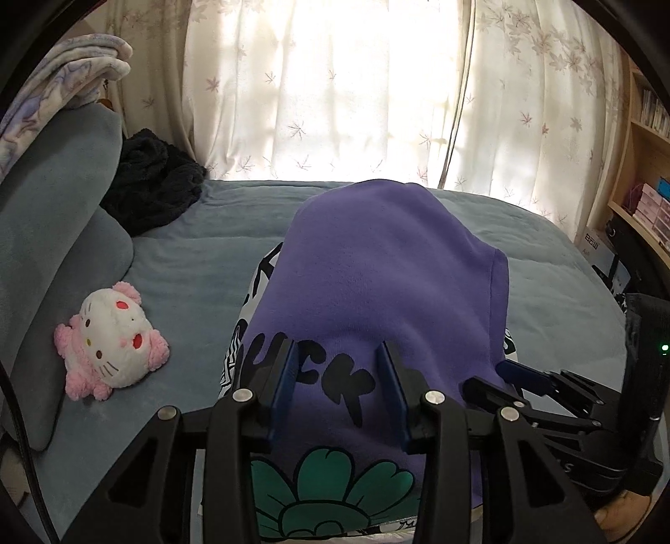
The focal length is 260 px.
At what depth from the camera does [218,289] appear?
47.1 centimetres

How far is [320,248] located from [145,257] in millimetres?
609

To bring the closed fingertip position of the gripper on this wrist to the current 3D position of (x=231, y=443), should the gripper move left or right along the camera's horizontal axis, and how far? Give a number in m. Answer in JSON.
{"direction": "left", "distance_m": 0.027}

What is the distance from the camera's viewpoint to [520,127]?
634 mm

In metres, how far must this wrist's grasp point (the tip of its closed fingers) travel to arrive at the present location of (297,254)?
0.064

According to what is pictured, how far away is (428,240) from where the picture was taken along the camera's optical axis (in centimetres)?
18.2

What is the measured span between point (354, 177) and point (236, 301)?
2.152 ft

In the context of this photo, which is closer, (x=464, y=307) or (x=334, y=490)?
(x=334, y=490)

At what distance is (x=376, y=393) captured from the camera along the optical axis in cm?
9.9

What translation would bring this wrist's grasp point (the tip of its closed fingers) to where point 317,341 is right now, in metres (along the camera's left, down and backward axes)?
(0.007, -0.008, 0.016)

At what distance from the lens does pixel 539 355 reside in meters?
0.376

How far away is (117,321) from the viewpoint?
29.8 centimetres

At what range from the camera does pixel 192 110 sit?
64.9 cm

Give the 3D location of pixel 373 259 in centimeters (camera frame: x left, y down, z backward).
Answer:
(-2.3, -1.4, -15.0)

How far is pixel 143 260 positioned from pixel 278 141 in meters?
0.592

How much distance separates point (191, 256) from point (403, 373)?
0.589 m

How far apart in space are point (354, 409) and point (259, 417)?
0.132 feet

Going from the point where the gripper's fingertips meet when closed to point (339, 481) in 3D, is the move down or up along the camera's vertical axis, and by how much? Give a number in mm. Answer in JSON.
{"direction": "down", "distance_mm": 41}

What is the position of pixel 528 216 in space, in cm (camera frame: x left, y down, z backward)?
(-80.9, -27.9, -81.6)

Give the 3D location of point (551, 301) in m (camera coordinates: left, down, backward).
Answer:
(-0.558, 0.044, -0.482)

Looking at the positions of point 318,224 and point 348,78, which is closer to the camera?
point 318,224

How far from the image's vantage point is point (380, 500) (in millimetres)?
71

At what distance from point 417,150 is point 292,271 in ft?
2.833

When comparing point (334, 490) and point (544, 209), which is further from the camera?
point (544, 209)

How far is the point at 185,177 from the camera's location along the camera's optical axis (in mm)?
708

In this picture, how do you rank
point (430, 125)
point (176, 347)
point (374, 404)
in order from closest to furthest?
point (374, 404) < point (176, 347) < point (430, 125)

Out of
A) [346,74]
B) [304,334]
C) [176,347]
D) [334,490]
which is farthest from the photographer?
[346,74]
